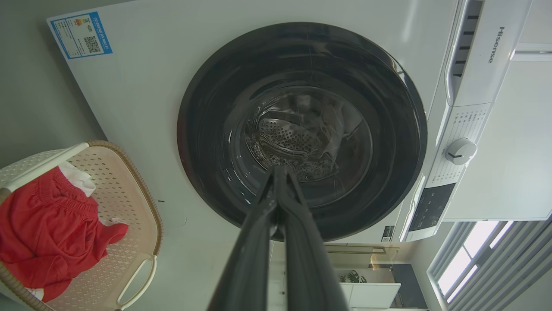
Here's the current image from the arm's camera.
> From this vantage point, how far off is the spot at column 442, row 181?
about 479 mm
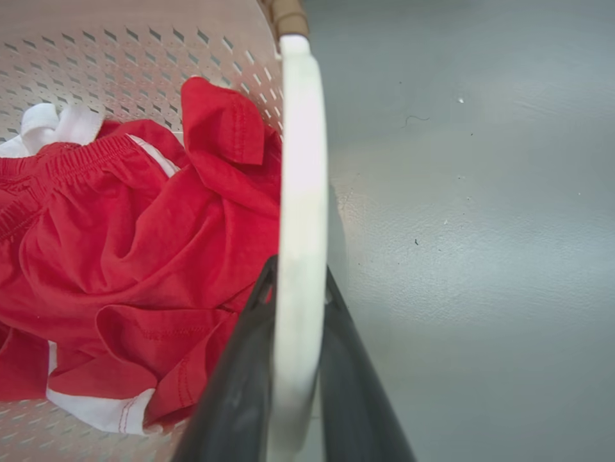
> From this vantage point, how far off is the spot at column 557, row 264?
about 200 mm
